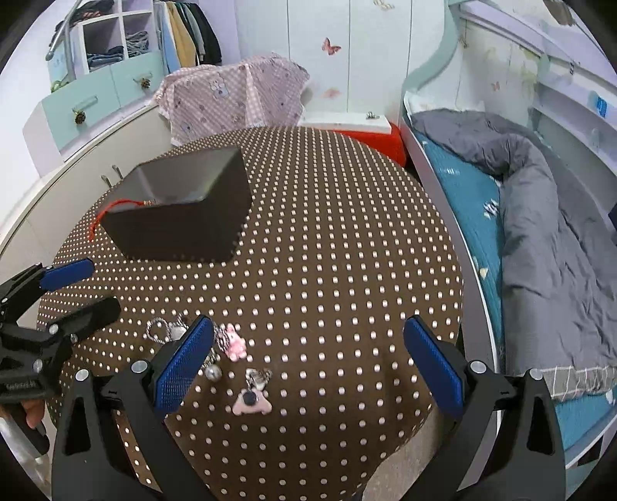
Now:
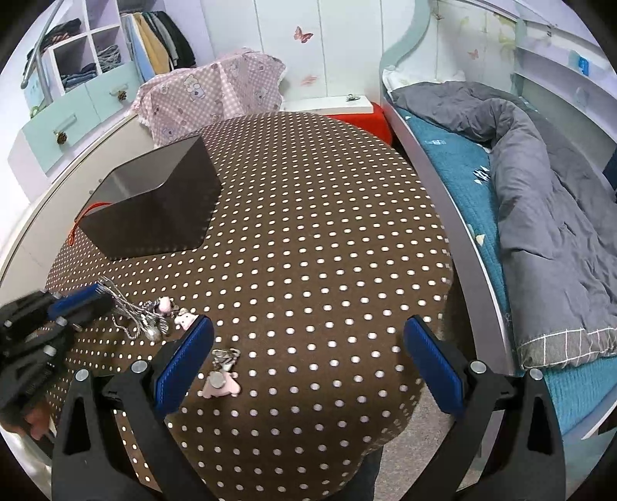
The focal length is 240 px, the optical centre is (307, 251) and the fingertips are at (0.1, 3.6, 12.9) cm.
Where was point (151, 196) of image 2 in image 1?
[191, 207]
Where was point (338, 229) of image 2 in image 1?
[352, 251]
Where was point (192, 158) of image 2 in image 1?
[230, 173]
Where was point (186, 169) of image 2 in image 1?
[224, 183]
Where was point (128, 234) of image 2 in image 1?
[155, 238]
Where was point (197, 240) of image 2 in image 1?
[227, 255]
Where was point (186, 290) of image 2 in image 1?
[215, 304]
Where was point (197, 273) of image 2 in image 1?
[227, 289]
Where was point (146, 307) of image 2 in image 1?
[171, 316]
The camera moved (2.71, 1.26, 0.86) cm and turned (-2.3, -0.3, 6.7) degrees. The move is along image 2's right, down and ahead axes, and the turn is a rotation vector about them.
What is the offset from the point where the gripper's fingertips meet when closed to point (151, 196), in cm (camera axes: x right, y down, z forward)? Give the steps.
In image 1: (191, 207)
Lens distortion: too large to triangulate
Estimated depth ≈ 14.5 cm
Right of the camera ≈ -11.4 cm
Down from the camera ≈ -4.0 cm
From the fingertips = (right, down, depth) - fingertips = (-11.4, -4.0, 14.5) - (0.1, 3.6, 12.9) = (-11.5, -7.6, 1.6) cm
Between the fingers? no
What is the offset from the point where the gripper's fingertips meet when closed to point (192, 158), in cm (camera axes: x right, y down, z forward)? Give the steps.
In image 1: (230, 173)
Lens distortion: too large to triangulate
Estimated depth ≈ 17.9 cm
Right of the camera ≈ -10.0 cm
Down from the camera ≈ -8.0 cm
From the fingertips = (right, down, depth) - fingertips = (-10.0, -8.0, 17.9) - (0.1, 3.6, 12.9) = (-10.1, -11.6, 5.0) cm
Between the fingers? no
